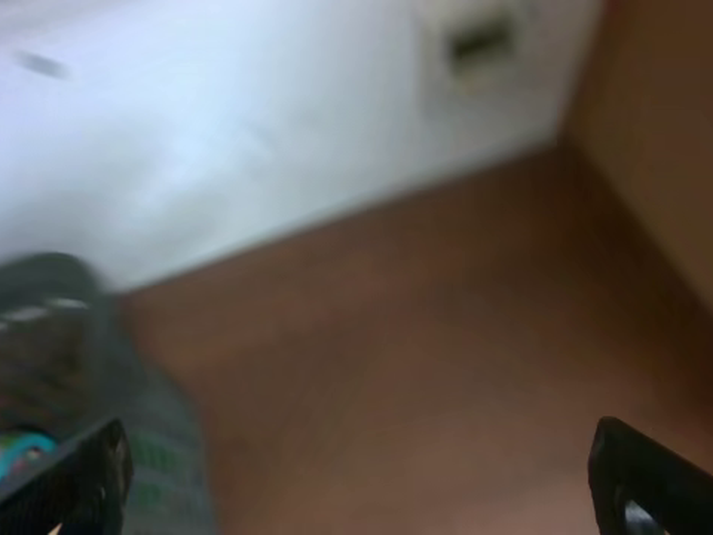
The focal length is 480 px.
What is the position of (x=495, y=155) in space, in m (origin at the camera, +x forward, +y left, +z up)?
(0.711, -0.206, 0.166)

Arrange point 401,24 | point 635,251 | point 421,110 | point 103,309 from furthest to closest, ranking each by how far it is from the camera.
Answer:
point 635,251 → point 421,110 → point 401,24 → point 103,309

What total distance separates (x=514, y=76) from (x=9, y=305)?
57.5 cm

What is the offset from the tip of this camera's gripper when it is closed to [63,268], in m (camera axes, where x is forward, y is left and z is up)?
(0.276, 0.226, 0.034)

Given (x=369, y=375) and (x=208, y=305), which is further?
(x=208, y=305)

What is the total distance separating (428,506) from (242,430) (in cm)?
22.7

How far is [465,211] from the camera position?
681 mm

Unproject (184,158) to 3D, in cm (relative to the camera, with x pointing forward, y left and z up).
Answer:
(52.9, 18.8, 12.0)

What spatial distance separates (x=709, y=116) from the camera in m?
0.48

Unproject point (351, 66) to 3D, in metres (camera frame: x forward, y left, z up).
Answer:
(0.498, 0.005, 0.208)

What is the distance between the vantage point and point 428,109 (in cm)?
58.7

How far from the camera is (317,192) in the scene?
0.65 m

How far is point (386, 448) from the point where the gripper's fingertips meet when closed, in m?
0.48

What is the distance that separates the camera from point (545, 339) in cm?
57.9

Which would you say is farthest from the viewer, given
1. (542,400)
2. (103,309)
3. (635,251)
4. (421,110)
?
(635,251)

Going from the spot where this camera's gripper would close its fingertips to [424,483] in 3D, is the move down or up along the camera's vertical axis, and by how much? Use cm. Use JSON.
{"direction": "down", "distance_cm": 19.8}

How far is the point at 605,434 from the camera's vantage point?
90 mm

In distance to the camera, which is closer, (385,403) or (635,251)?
(385,403)

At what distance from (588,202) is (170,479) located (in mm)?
610

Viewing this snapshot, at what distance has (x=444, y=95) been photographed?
1.887ft

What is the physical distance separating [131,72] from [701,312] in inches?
26.53

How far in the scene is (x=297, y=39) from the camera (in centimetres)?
45.5

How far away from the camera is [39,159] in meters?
0.47

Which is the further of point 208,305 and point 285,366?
point 208,305

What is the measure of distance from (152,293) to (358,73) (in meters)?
0.41

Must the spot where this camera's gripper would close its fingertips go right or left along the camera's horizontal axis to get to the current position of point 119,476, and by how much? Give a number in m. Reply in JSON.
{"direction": "left", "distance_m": 0.046}

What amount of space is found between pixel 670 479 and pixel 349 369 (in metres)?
0.53
